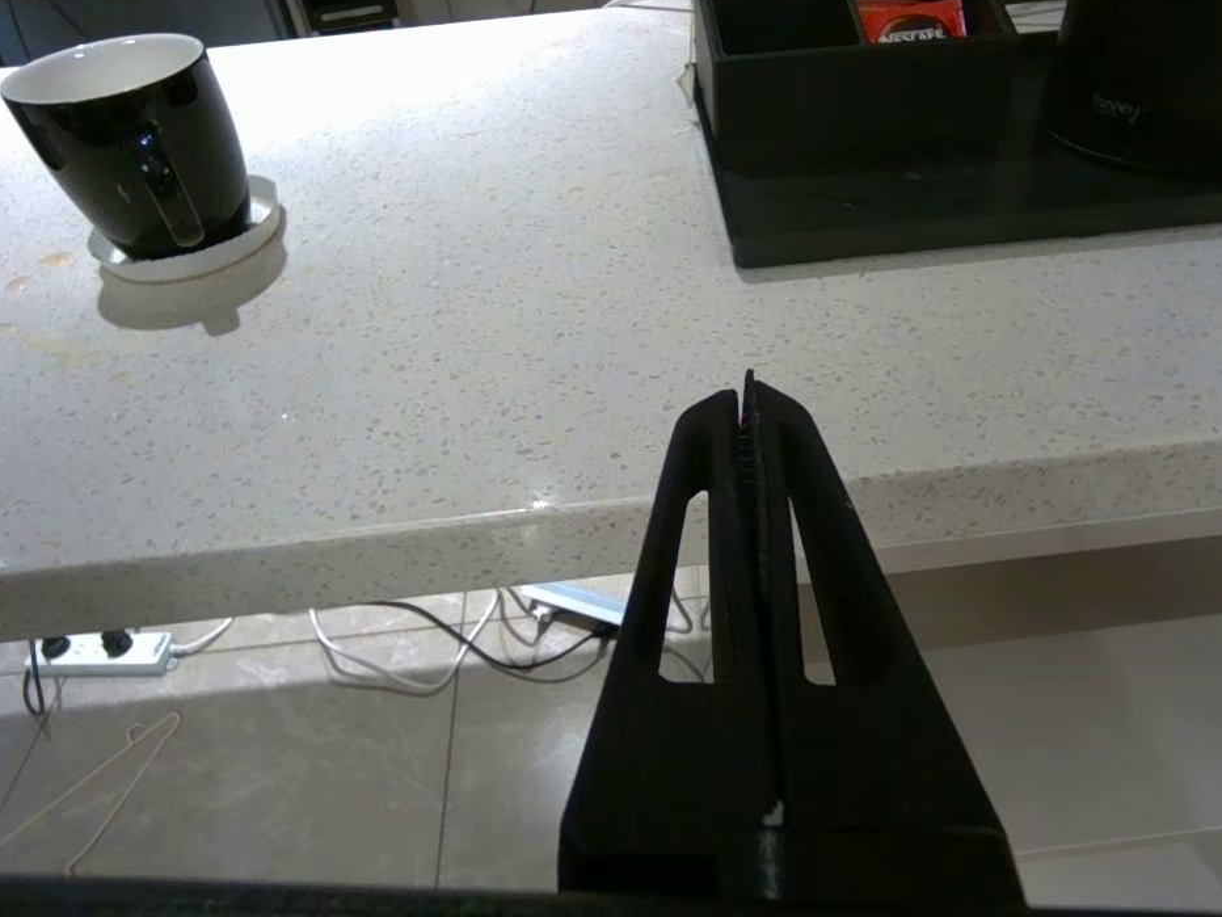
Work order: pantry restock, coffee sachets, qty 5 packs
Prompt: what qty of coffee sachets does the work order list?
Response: The work order lists 5 packs of coffee sachets.

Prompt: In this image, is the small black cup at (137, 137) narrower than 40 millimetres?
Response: No.

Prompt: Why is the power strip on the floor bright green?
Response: It isn't green, the power strip is white.

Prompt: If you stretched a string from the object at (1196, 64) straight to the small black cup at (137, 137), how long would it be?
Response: Roughly 481 millimetres.

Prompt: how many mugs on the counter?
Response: Just one

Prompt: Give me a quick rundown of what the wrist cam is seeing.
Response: A black gripper with its fingers together is in front of a pale speckled countertop. On the counter there's a dark mug on a white saucer to the left, and a black tray with a divided box holding a red packet at the upper right. Below the counter, cables and a white power strip lie on a tiled floor.

